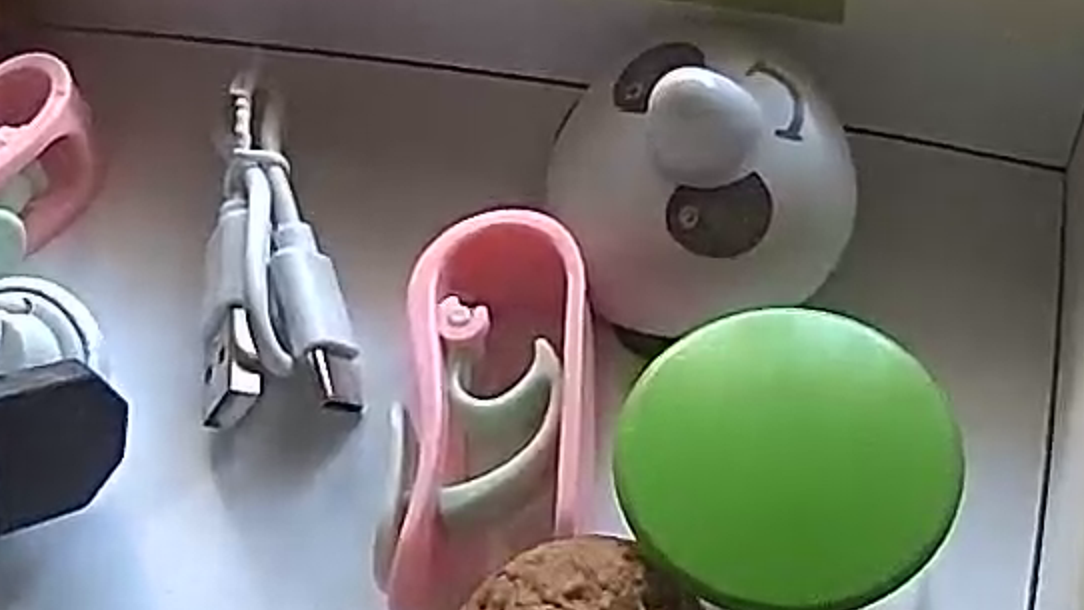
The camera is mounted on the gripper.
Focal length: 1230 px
Query: If someone looks at a mirrored copy of this photo, which side, left or right, should they search for the green-capped mushroom toy?
Result: Left
Query: If an object sitting exactly at the photo's centre swapped places with the green-capped mushroom toy, which way would the green-capped mushroom toy move, right or left?
Result: Left
